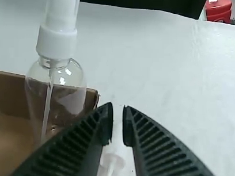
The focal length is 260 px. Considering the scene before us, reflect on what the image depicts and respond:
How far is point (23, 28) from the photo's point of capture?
0.360m

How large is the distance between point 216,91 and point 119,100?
12.4 centimetres

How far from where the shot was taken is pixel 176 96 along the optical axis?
0.984 ft

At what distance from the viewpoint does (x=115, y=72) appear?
317 millimetres

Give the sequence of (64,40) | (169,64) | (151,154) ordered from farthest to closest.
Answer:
(169,64) > (64,40) > (151,154)

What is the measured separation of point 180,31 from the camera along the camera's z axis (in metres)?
0.405

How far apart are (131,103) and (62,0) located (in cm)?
16.4

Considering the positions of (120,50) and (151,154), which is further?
(120,50)

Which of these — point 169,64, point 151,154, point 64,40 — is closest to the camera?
point 151,154

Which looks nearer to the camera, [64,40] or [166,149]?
[166,149]

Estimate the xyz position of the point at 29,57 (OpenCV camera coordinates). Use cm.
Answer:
(-10.6, -3.7, 31.7)

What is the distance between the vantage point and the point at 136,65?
33.1 cm

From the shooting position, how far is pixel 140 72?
1.060 ft

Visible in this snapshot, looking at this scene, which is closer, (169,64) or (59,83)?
(59,83)

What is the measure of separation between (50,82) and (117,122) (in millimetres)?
115

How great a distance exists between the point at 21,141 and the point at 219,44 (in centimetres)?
30.9

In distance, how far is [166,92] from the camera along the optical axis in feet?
0.991

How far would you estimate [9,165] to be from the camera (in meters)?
0.217

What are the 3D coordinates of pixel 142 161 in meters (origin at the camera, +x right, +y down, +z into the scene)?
(0.009, 0.026, 0.093)

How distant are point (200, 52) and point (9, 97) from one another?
26.2 cm

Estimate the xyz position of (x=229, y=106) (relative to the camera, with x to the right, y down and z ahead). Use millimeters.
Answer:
(131, 21, 300)

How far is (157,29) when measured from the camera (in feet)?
1.320

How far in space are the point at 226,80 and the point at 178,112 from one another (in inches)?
3.77
